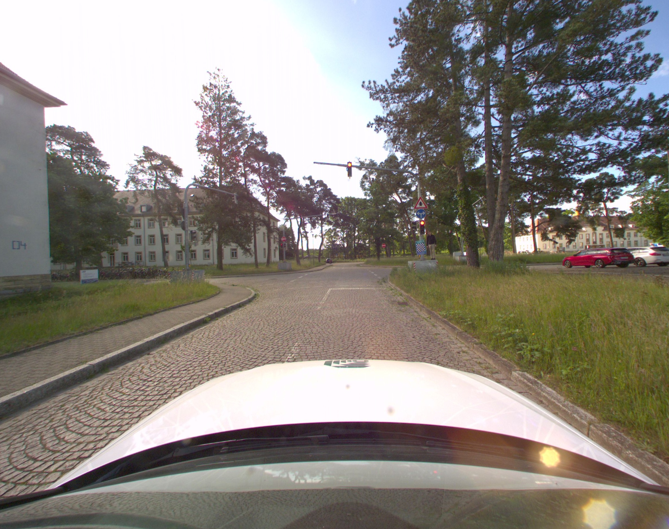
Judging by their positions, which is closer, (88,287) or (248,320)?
(248,320)

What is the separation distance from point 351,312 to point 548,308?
14.0 feet

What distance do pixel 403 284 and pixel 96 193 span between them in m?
34.1

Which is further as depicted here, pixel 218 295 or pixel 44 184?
pixel 44 184

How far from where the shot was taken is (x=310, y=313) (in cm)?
741

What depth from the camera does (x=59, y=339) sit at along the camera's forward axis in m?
5.46

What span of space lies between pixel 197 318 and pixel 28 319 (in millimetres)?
3584

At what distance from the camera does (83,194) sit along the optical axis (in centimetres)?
2833

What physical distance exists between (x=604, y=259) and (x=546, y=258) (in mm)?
13605

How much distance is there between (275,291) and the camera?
1399 cm

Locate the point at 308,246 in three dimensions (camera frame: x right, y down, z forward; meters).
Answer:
(-6.52, -4.58, 69.69)

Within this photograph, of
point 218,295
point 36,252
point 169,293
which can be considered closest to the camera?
point 169,293

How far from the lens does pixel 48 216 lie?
1772cm

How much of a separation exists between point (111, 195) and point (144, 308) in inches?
1182

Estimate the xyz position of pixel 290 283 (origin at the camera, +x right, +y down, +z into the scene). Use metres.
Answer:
(-2.83, 1.19, 17.82)

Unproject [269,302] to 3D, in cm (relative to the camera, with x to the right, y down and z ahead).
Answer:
(-239, 138, 1017)

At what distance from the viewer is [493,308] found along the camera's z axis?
5.23 m

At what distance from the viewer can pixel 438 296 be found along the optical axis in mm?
8230

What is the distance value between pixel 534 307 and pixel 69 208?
37093mm

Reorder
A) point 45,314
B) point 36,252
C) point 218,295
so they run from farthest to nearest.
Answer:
point 36,252 > point 218,295 > point 45,314

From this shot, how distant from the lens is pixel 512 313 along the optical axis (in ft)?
14.4

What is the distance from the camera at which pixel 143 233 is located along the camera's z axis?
5884cm

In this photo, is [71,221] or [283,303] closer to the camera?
[283,303]
